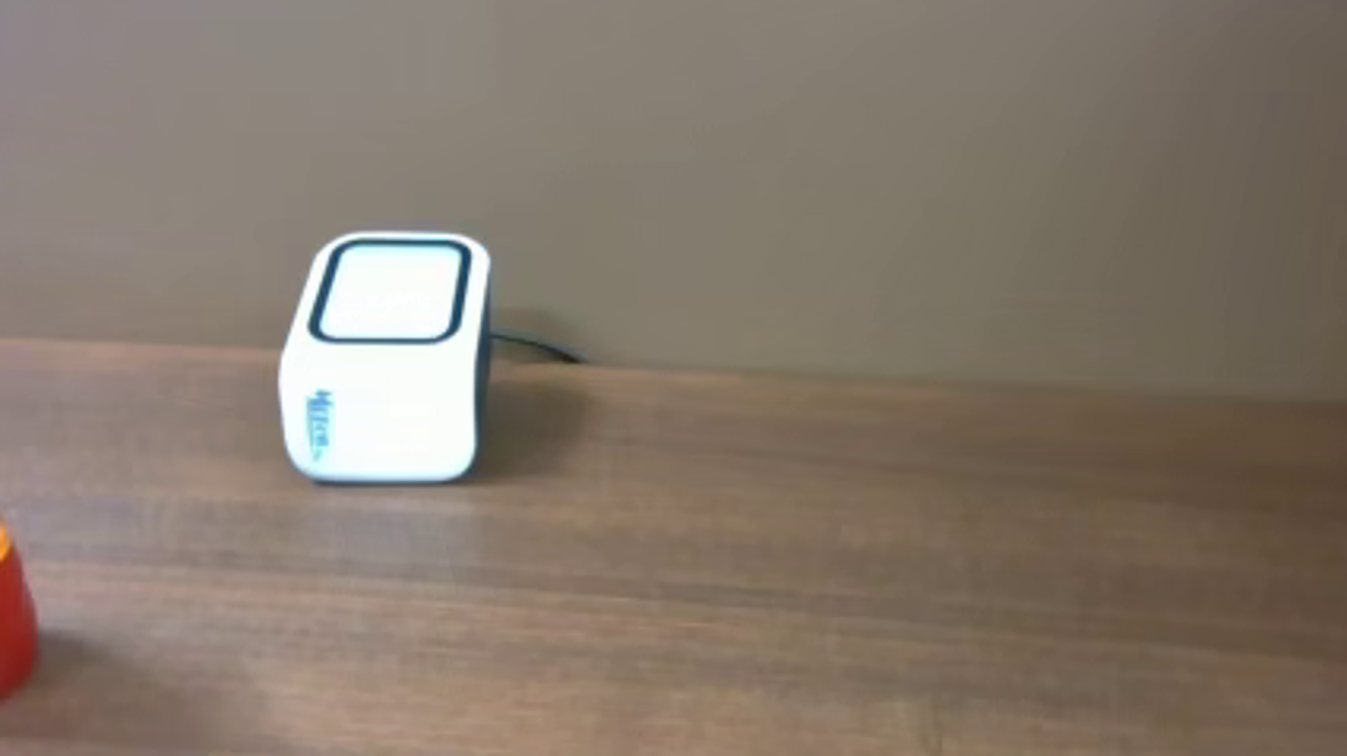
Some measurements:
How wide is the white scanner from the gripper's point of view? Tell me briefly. roughly 0.094 m
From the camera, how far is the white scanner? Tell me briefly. Looks like 0.480 m.
